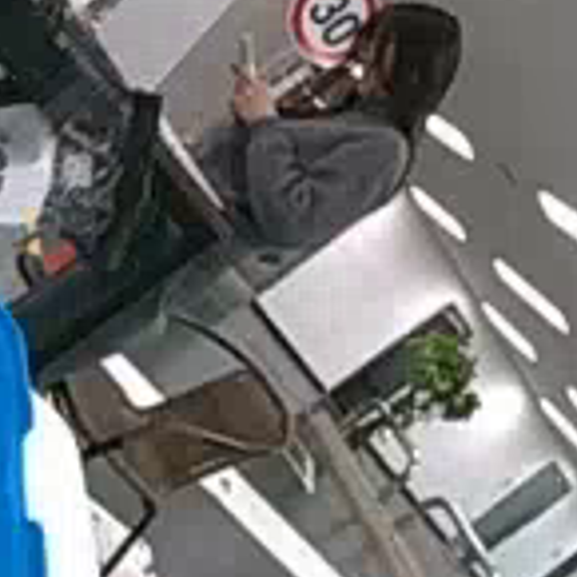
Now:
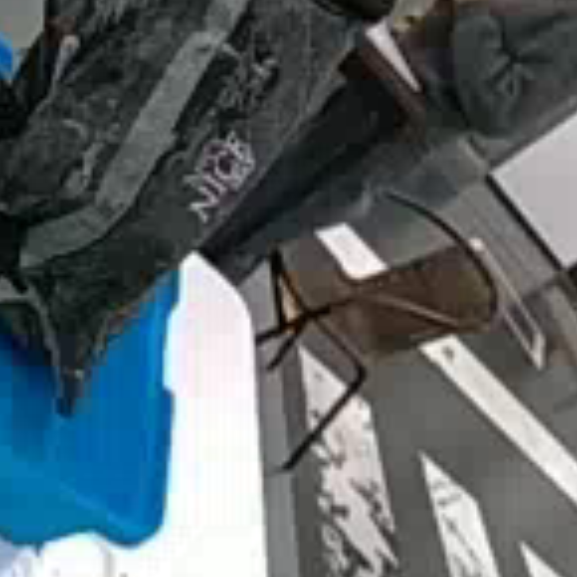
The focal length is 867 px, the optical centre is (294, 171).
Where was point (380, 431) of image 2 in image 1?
[161, 575]
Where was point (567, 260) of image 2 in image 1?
[329, 383]
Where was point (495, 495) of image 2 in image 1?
out of view
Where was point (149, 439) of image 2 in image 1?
out of view
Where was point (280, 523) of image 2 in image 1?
out of view
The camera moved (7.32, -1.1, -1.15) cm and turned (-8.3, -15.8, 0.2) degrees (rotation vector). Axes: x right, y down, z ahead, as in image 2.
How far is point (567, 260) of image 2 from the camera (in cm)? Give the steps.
In image 1: (329, 383)
Lens distortion: small
Without the rotation = (329, 383) rotated by (8.3, 15.8, -0.2) degrees = (574, 260)
Parallax in x = 574 − 567 = 7 px, too small to triangulate
Depth by eye ≈ 698.7 cm
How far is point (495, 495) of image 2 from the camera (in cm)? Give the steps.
In image 1: out of view, so can't triangulate
Depth by eye ≈ 372.3 cm
